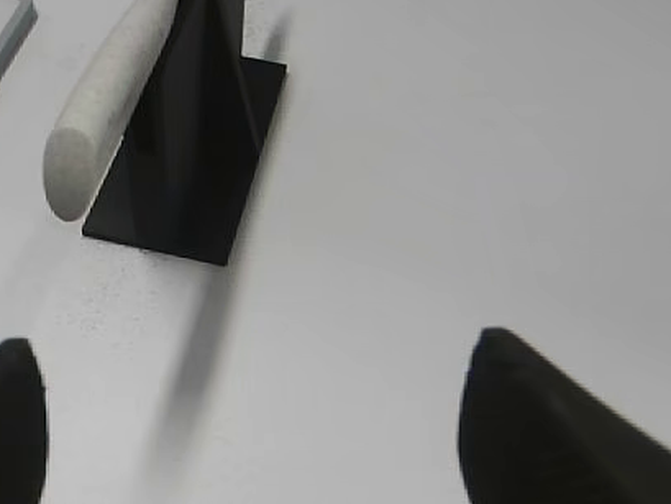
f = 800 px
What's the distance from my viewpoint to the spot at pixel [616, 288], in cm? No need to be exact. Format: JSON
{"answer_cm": 45}
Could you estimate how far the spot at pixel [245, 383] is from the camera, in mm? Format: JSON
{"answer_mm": 389}
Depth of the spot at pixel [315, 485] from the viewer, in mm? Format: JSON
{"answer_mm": 366}
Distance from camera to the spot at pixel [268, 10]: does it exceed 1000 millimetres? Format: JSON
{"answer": false}
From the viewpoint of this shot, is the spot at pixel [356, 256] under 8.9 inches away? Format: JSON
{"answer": false}
